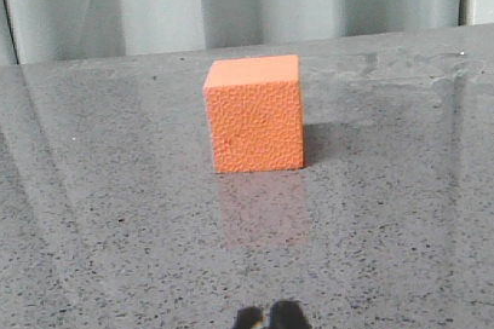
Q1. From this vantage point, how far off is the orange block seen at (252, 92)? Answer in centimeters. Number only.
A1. 36.6

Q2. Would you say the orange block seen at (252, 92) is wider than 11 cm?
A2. No.

